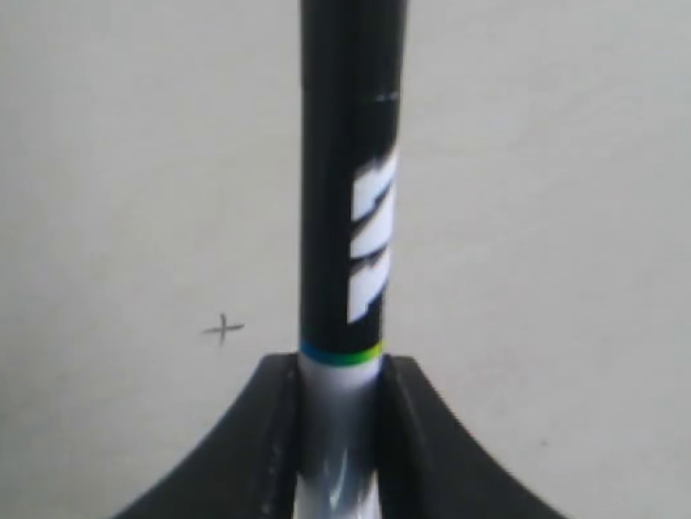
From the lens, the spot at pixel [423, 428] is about 0.090 m away.
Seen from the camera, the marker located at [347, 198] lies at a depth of 0.090 m.
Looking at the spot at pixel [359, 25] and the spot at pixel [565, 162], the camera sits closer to the spot at pixel [359, 25].
